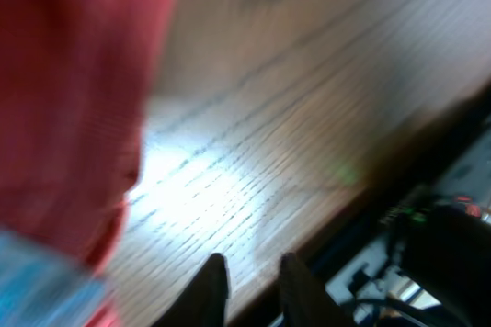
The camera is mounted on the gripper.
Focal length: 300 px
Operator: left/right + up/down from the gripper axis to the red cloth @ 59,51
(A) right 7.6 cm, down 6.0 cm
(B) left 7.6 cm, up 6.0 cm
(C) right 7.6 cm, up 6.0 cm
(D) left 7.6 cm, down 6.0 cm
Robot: (B)
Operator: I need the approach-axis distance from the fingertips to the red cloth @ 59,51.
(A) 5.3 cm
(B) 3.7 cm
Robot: (A)
